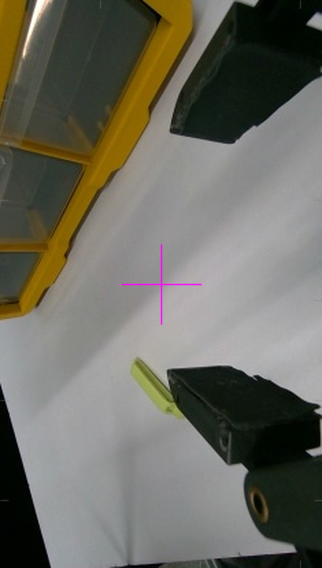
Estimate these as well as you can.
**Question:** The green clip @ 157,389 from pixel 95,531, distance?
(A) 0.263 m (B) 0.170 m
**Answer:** A

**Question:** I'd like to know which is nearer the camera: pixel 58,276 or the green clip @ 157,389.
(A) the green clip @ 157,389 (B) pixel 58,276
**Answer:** A

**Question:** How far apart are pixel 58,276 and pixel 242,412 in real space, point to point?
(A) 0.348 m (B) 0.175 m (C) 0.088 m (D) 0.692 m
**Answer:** A

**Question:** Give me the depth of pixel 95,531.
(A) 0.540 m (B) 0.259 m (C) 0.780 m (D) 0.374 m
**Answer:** D

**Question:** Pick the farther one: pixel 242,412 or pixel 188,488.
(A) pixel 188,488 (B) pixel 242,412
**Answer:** A

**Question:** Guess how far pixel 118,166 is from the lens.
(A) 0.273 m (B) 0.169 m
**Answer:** A

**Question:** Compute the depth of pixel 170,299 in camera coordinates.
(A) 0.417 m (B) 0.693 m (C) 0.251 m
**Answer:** C

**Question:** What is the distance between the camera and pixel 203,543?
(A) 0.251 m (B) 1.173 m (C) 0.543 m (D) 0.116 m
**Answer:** A

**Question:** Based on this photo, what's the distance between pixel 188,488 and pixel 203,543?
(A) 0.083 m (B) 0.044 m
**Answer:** B

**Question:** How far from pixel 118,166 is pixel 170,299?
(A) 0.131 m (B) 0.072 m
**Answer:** A

